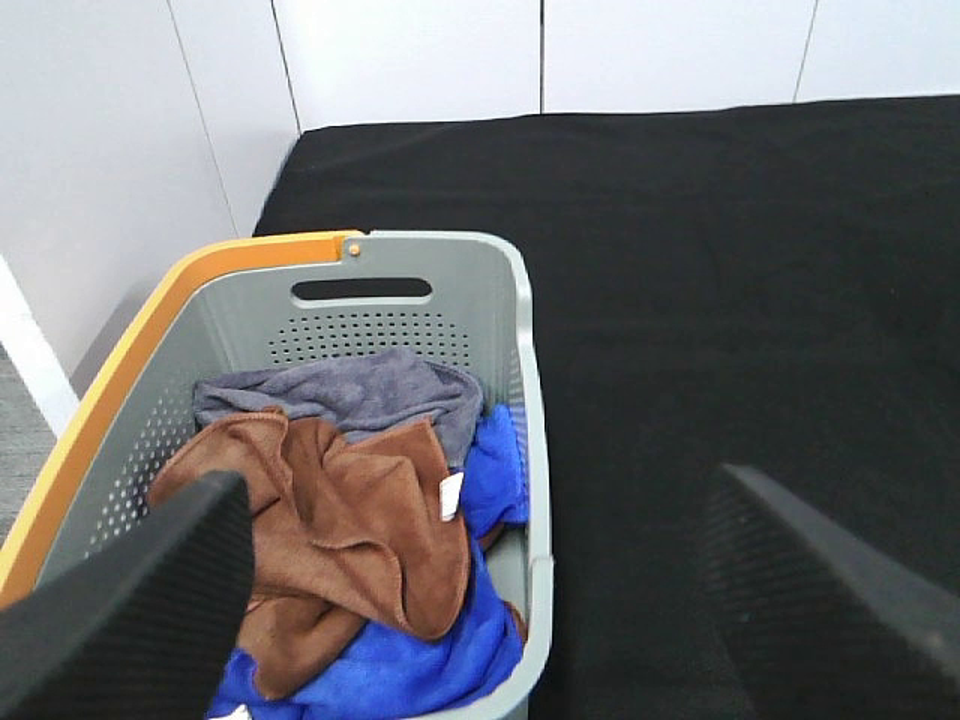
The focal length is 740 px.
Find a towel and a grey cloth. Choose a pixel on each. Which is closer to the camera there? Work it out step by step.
Towel: at (360, 525), depth ≈ 47.6 cm
Grey cloth: at (345, 387), depth ≈ 61.6 cm
Compare the depths: 47.6 < 61.6
Closer: towel
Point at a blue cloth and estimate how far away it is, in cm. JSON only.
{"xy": [435, 654], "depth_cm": 43.7}
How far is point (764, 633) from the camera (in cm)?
10.2
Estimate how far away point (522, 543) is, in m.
0.560
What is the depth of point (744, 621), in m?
0.107
